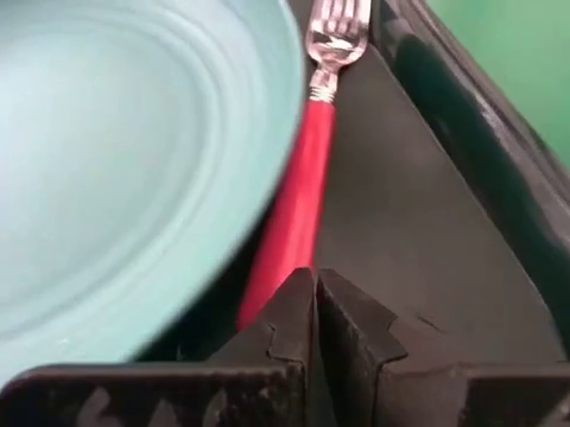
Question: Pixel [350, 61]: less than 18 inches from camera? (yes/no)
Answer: yes

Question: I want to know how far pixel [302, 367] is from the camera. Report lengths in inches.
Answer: approx. 2 inches

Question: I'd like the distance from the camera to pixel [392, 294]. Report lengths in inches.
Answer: approx. 5 inches

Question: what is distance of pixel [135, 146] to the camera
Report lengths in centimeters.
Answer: approx. 16 centimeters

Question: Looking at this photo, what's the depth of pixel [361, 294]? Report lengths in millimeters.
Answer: approx. 87 millimeters

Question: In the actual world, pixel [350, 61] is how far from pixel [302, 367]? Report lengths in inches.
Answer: approx. 6 inches

